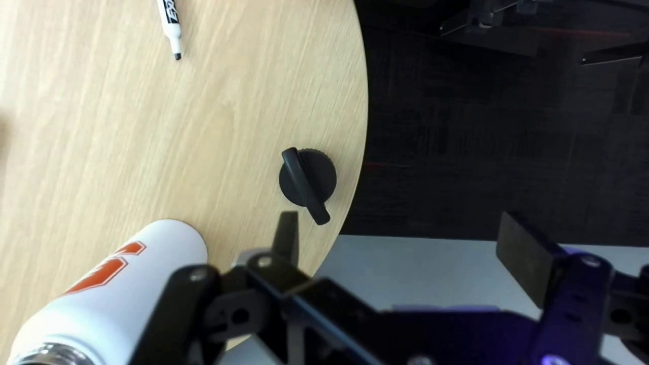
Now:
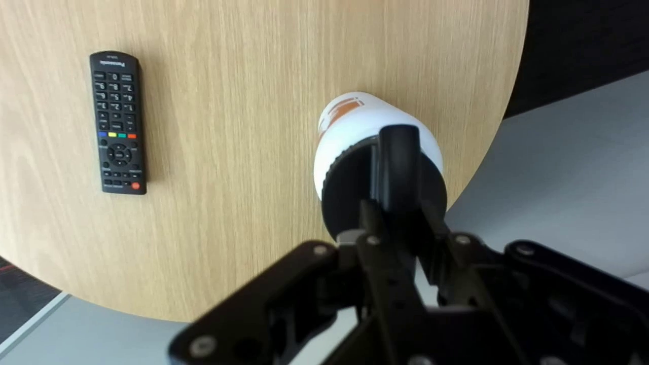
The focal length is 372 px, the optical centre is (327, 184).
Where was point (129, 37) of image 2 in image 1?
out of view
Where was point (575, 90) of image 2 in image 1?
[466, 231]
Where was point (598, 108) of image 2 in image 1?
[466, 260]
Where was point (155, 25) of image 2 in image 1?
[12, 98]
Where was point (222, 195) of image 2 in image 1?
[28, 262]
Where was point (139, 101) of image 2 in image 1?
out of view
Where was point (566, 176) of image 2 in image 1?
hidden
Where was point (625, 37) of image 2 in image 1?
[520, 203]
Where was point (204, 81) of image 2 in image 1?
[43, 161]
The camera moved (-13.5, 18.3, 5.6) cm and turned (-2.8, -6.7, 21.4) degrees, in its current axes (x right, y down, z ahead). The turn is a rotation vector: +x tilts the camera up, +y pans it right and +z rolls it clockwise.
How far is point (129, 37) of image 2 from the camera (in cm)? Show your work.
Match in image 1: out of view, so can't triangulate
Depth by eye ≈ 40.9 cm
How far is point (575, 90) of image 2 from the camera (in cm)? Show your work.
Match in image 1: (466, 231)
Lens distortion: small
Without the rotation = (466, 231) rotated by (2.8, 6.7, -21.4) degrees = (522, 150)
Shift in y = 150 - 90 = 60 px
Pixels from centre = 150 - 184 = -34 px
Depth = (focal length × move down - pixels from centre × move ahead) / shift = (372 × 18.3 - (-34) × 5.6) / 60 = (6807.6 - (-190.4)) / 60 = 6998 / 60 = 116.6 cm
